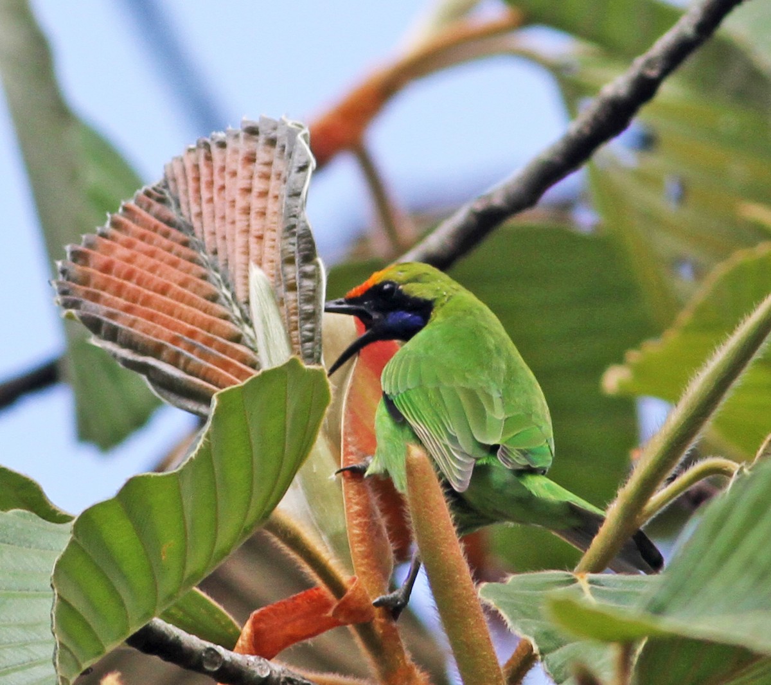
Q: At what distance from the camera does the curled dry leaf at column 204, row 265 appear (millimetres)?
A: Around 513 mm
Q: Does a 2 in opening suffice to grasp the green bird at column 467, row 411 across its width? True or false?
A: False
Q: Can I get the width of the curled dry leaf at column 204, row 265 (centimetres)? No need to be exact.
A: Around 9 cm
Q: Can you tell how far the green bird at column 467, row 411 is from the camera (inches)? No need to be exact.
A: Around 22 in
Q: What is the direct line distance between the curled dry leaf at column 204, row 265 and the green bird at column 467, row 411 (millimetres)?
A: Around 111 mm
